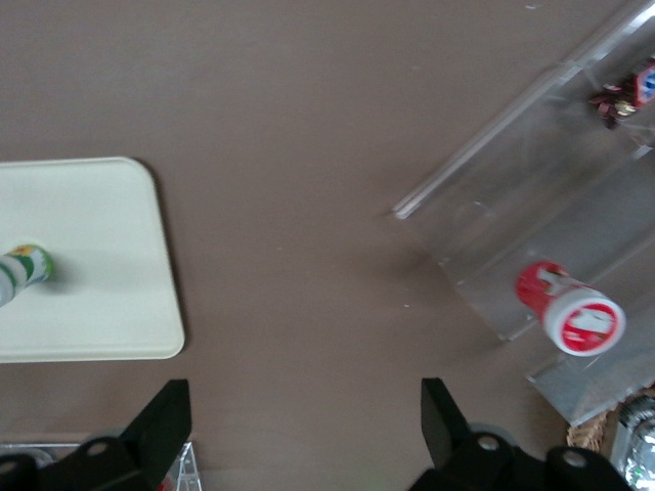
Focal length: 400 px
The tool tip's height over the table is 13 inches.
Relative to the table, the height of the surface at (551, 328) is 7 inches.
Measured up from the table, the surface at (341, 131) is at 0 inches.
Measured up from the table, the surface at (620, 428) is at 3 inches.
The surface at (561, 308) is 7 inches above the table.
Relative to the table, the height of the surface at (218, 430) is 0 inches.
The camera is 18 inches above the table.
